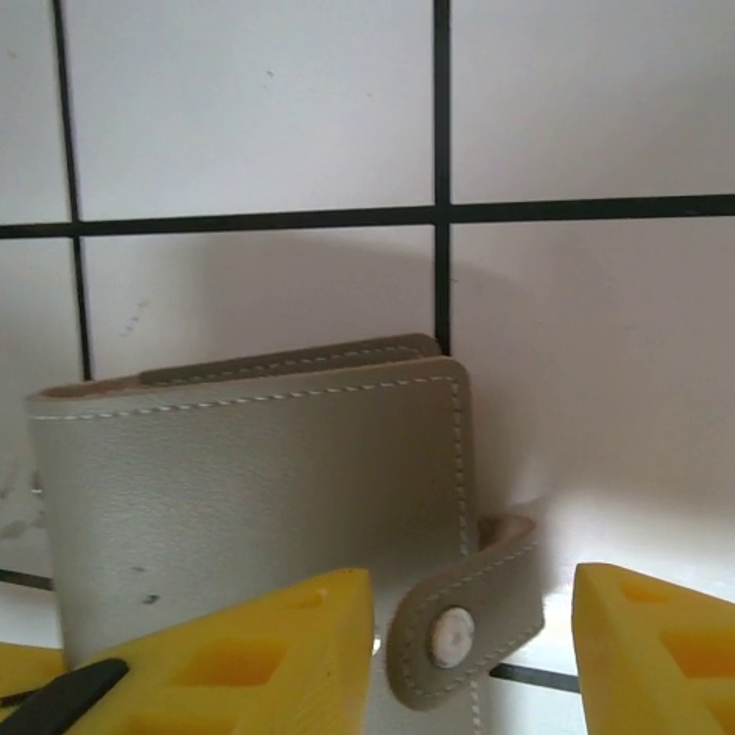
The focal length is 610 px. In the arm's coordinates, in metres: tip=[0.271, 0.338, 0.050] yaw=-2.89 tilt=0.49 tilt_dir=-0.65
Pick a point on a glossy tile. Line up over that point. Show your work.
Glossy tile: pixel (264, 106)
Spot straight below the gripper: (493, 566)
Gap right in the picture ~ -0.057 m
Gap up in the picture ~ 0.091 m
Picture right, in the arm's axes = (cos(yaw), sin(yaw)) = (cos(-2.89), sin(-2.89)) = (-0.969, -0.249)
Picture up, in the arm's axes = (-sin(yaw), cos(yaw)) = (0.249, -0.969)
Move = gap right * picture right + gap up * picture up = -0.057 * (-0.969, -0.249) + 0.091 * (0.249, -0.969) = (0.078, -0.074) m
New position = tip + move = (0.271, 0.338) + (0.078, -0.074) = (0.349, 0.264) m
Distance to move = sqrt(0.078**2 + (-0.074)**2) = 0.108 m
Already lined up (within 0.02 m)? 0.108 >= 0.02, so no
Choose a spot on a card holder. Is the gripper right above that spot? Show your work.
Card holder: pixel (205, 486)
Spot straight below the gripper: (493, 566)
Gap right in the picture ~ -0.045 m
Gap up in the picture ~ 0.016 m
Picture right, in the arm's axes = (cos(yaw), sin(yaw)) = (cos(-2.89), sin(-2.89)) = (-0.969, -0.249)
Picture up, in the arm's axes = (-sin(yaw), cos(yaw)) = (0.249, -0.969)
Move = gap right * picture right + gap up * picture up = -0.045 * (-0.969, -0.249) + 0.016 * (0.249, -0.969) = (0.048, -0.004) m
New position = tip + move = (0.271, 0.338) + (0.048, -0.004) = (0.319, 0.334) m
Distance to move = sqrt(0.048**2 + (-0.004)**2) = 0.048 m
Lined up (within 0.02 m)? 0.048 >= 0.02, so no
